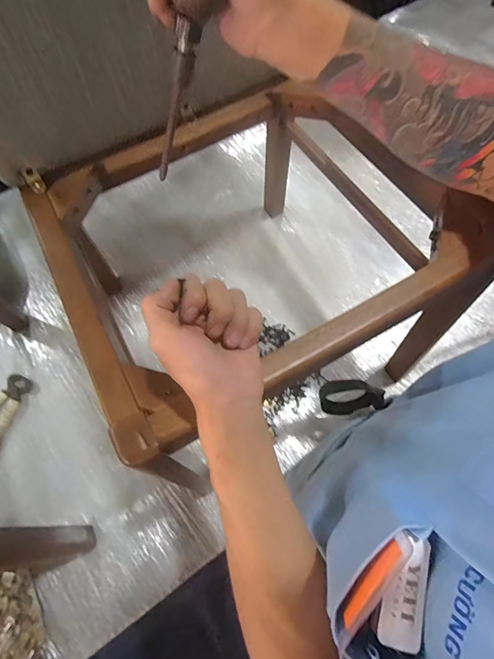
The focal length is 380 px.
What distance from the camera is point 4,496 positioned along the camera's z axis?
2.273 ft

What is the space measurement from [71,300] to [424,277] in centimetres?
34.1

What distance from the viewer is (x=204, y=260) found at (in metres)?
0.871

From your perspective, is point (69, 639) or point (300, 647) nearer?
point (300, 647)

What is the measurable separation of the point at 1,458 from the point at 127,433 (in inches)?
22.66

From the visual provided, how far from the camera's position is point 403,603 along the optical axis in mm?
202

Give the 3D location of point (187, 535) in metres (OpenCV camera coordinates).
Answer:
(-0.104, 0.361, 0.662)

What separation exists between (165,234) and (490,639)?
87.8cm

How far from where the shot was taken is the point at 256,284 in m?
0.845

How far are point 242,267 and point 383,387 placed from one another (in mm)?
397

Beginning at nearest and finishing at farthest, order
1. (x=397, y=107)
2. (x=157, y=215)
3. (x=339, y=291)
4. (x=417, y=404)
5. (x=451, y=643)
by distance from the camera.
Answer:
(x=451, y=643) < (x=397, y=107) < (x=417, y=404) < (x=339, y=291) < (x=157, y=215)

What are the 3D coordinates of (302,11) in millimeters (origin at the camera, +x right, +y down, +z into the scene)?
(35, -201, 239)

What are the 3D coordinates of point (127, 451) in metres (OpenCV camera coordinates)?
(-0.096, 0.098, 0.302)

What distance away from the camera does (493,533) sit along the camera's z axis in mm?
179

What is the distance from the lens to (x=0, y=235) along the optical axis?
0.930 metres

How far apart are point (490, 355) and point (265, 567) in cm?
25.5

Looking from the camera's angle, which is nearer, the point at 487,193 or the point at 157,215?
the point at 487,193

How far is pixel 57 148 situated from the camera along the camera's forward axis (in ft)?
1.383

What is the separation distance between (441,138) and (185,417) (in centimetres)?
30.8

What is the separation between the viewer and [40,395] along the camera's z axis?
753 millimetres

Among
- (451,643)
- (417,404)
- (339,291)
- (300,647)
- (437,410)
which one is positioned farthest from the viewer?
(339,291)

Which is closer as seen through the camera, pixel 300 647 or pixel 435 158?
pixel 300 647

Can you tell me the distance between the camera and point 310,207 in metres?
0.913
